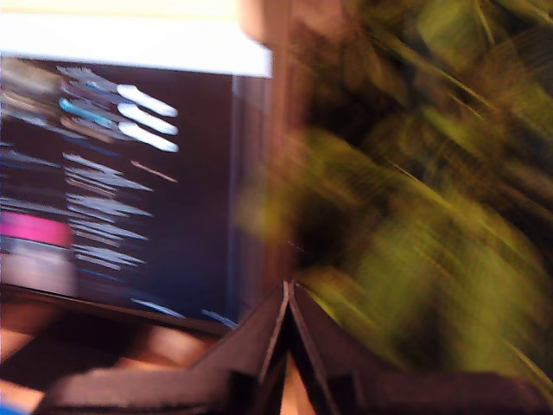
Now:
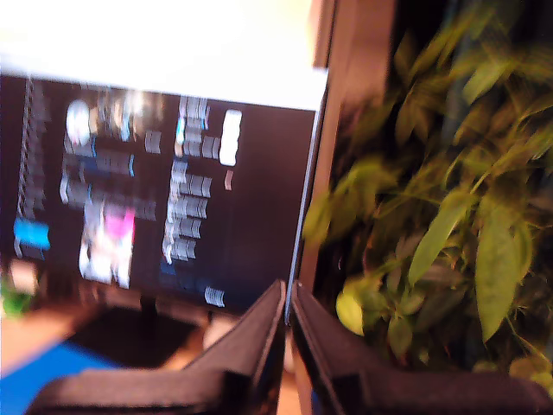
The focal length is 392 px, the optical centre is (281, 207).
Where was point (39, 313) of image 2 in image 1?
out of view
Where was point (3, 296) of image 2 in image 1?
out of view
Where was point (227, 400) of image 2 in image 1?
on the gripper
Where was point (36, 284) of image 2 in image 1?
out of view
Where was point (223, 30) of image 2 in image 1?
out of view
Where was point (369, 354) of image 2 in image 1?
on the gripper
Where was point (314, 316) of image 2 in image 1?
on the gripper
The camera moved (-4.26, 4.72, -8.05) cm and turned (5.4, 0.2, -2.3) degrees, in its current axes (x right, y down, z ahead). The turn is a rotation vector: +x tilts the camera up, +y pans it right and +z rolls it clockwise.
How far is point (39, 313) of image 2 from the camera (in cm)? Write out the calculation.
Same point in image 1: out of view, so can't triangulate
Estimated depth ≈ 70.7 cm
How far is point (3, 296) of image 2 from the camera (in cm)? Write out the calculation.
Same point in image 1: out of view, so can't triangulate
Estimated depth ≈ 71.4 cm
